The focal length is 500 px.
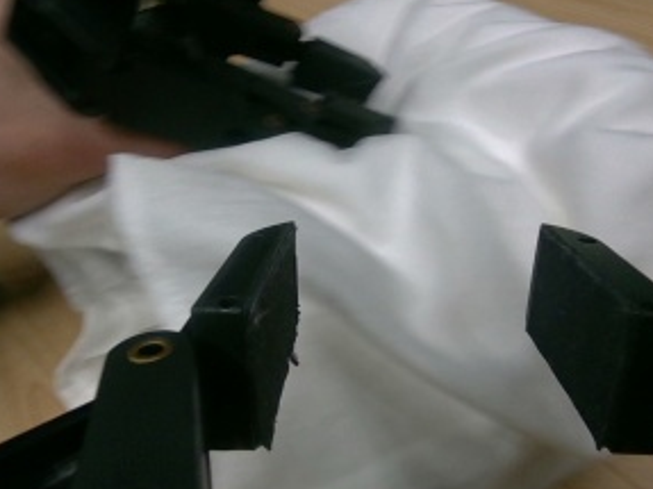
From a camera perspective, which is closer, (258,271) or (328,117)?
(258,271)

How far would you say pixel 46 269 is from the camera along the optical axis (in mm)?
250

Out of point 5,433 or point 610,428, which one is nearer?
point 610,428

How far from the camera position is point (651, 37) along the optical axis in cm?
30.3

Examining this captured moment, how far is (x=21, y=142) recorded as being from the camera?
186 millimetres

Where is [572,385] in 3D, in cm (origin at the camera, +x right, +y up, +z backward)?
(4.2, -2.4, -8.1)

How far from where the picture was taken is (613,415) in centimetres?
7.0

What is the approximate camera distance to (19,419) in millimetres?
199

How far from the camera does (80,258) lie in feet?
0.745

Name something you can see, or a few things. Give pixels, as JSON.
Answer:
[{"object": "cloth", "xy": [476, 196]}]

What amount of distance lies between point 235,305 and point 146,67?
119 millimetres

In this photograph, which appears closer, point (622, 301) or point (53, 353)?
point (622, 301)

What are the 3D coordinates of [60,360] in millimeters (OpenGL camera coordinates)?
(-111, -49, -216)

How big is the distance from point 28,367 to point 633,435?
0.224m

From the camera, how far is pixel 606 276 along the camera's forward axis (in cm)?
7.5

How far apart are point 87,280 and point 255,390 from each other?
182mm

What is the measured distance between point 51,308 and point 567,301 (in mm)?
226

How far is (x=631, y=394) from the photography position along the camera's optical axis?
0.069 meters
